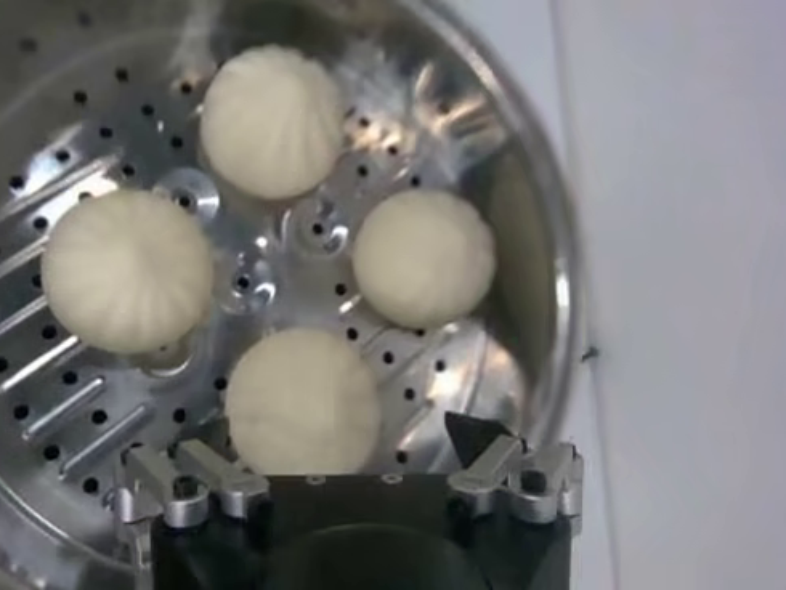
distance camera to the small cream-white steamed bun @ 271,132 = 24.5 centimeters
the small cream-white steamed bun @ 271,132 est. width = 6.9 centimeters
